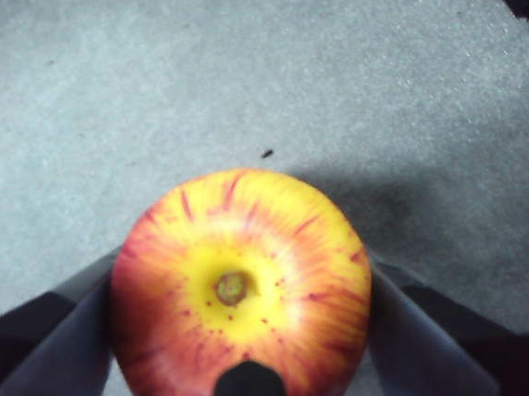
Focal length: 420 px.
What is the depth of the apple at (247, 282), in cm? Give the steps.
Physical span ≈ 6.0 cm
Edges: (111, 282), (370, 282)
Span in pixels = 370 - 111 = 259 px
Depth = focal length × physical span / span in pixels = 420 × 6.0 / 259 = 9.7 cm
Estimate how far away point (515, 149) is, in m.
0.15
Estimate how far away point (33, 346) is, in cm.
7.6
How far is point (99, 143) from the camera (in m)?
0.17
